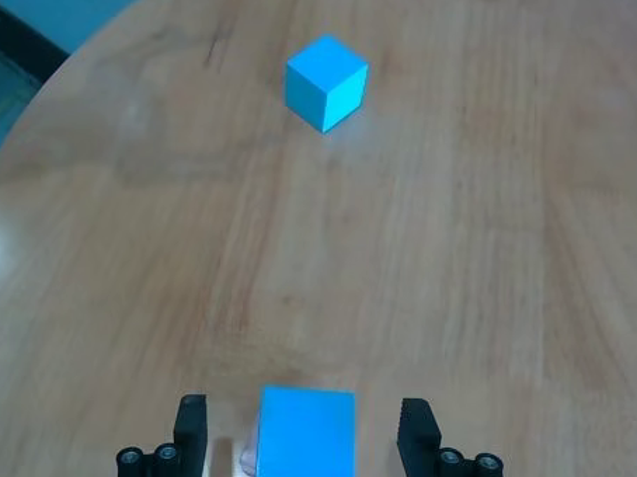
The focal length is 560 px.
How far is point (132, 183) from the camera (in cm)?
28.8
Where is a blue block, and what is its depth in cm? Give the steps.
Pixel: (326, 80)
Edges: (294, 112), (353, 54)
Apparent span = sqrt((353 - 294)^2 + (112 - 54)^2) = 83 px
Real span ≈ 4.3 cm
Distance = focal length * real span / apparent span = 560 * 4.3 / 83 = 29.0 cm
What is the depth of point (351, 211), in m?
0.279
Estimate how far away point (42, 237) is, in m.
0.274
